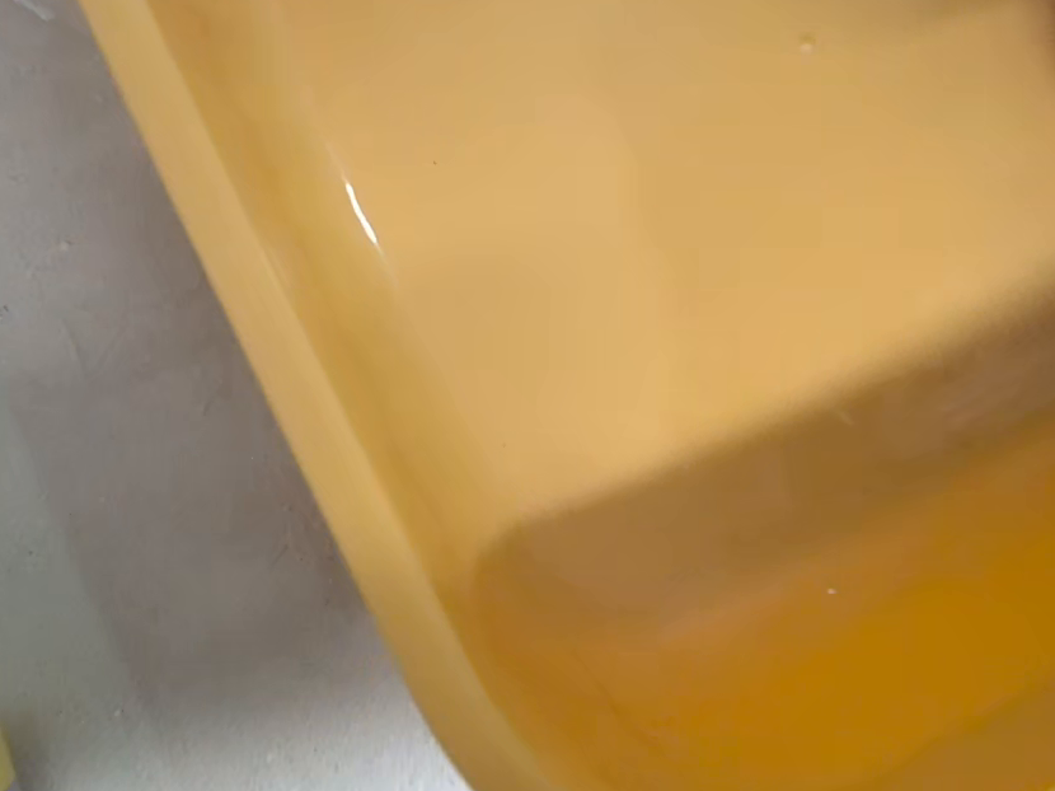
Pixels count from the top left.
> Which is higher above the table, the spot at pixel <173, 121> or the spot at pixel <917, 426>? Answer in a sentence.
Of the spot at pixel <173, 121> and the spot at pixel <917, 426>, the spot at pixel <173, 121> is higher.
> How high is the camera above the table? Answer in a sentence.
The camera is 171mm above the table.
